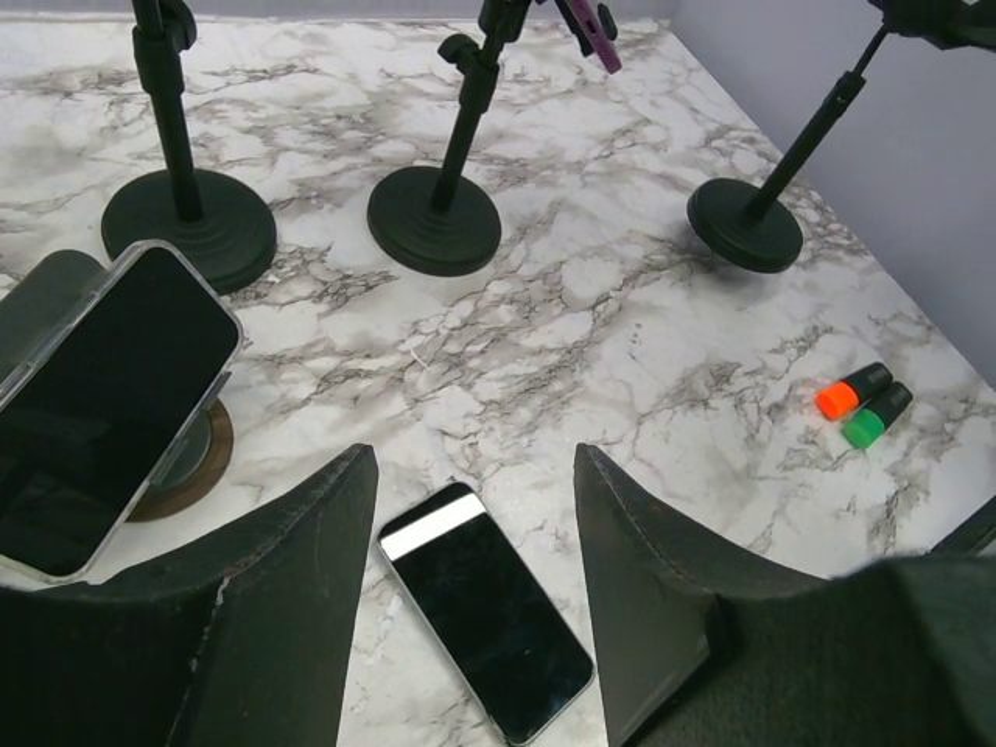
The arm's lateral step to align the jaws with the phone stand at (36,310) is 18.5 cm to the left.
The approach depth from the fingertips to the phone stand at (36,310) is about 10.1 cm.
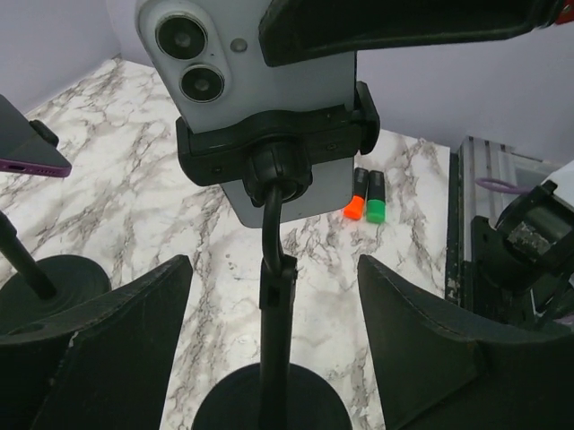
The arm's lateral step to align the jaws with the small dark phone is 16.3 cm to the left.
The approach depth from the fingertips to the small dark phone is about 9.7 cm.
